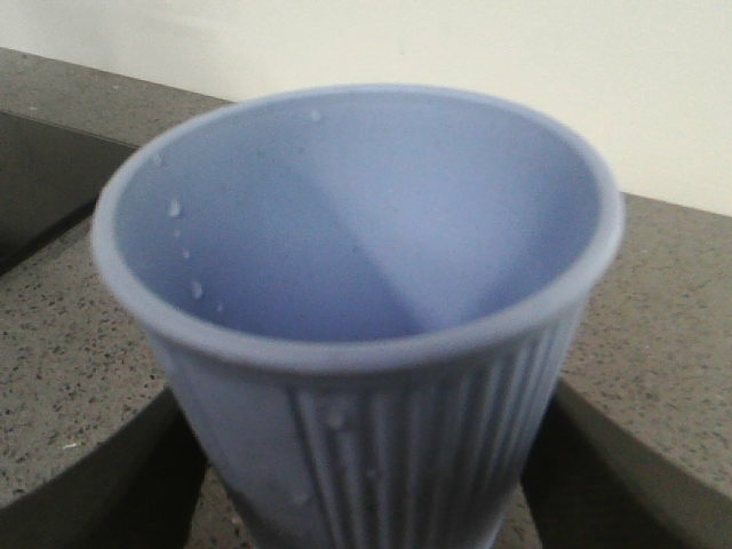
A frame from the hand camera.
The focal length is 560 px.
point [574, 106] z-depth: 343 millimetres
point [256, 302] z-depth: 129 millimetres
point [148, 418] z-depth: 94 millimetres
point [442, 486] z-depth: 81 millimetres
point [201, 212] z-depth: 111 millimetres
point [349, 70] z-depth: 383 millimetres
